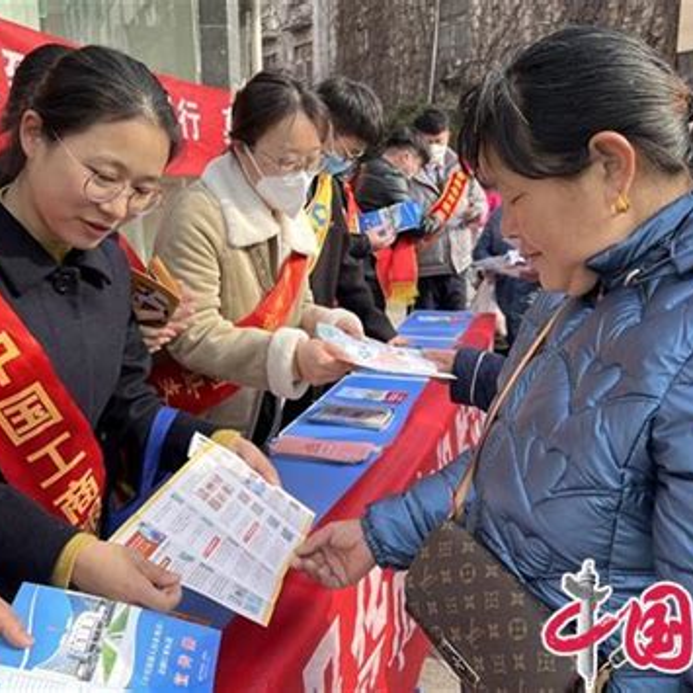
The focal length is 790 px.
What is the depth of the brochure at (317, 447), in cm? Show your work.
Endpoints: (269, 444), (375, 455)
Physical size ≈ 25.9 cm
Size in the image = √((375 − 269)² + (455 − 444)²) = 107 px
Depth = focal length × physical size / size in the image = 790 × 25.9 / 107 = 191.2 cm
